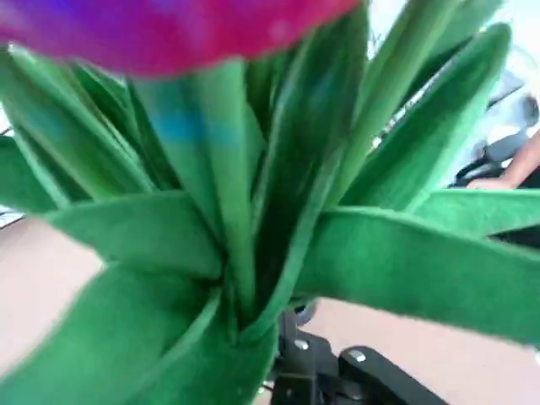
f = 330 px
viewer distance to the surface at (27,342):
587 millimeters
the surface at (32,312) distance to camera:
602 millimeters
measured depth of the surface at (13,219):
642 millimeters
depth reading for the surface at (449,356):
650 millimeters
